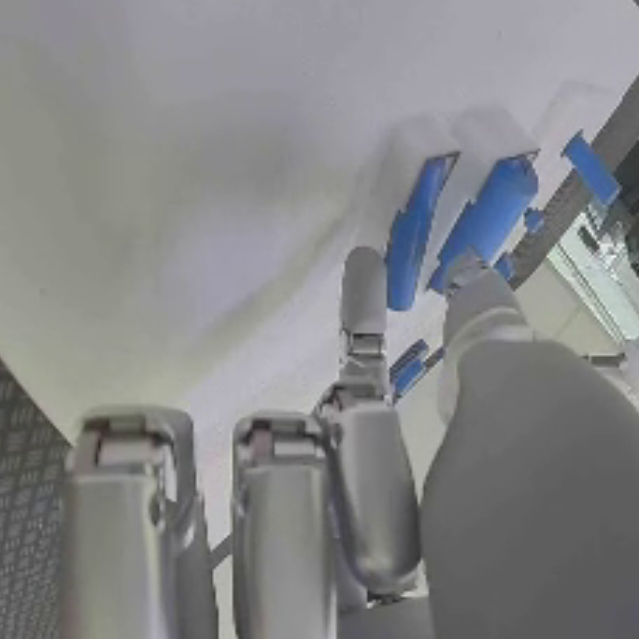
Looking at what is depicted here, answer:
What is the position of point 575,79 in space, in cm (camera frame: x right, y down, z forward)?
(12.3, -10.5, 15.1)

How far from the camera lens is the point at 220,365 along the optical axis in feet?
0.458

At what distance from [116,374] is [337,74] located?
85 millimetres

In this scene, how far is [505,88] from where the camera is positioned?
0.407 feet

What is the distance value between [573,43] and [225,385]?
0.619 ft

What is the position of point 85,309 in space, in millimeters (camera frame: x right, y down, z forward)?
(-54, -3, 82)

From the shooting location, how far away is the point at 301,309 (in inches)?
5.92

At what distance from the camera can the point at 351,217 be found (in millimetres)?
128

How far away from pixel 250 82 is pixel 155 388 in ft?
0.270

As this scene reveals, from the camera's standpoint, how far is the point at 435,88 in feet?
0.341

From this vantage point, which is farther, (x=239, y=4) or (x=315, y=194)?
(x=315, y=194)

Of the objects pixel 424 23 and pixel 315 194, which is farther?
pixel 315 194

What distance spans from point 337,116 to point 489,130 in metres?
0.068

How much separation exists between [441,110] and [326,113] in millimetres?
47

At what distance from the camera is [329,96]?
8.6 centimetres

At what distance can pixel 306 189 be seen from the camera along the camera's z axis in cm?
10.4

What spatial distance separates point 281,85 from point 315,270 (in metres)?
0.066

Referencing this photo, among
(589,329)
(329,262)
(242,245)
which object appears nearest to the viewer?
(242,245)

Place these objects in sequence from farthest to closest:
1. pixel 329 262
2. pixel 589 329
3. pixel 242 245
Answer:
pixel 589 329
pixel 329 262
pixel 242 245

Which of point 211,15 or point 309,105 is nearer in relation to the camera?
point 211,15

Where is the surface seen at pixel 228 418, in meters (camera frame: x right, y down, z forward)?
(-0.044, 0.037, 0.177)

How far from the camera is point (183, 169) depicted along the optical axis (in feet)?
0.252

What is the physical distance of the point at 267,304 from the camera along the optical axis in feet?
0.432
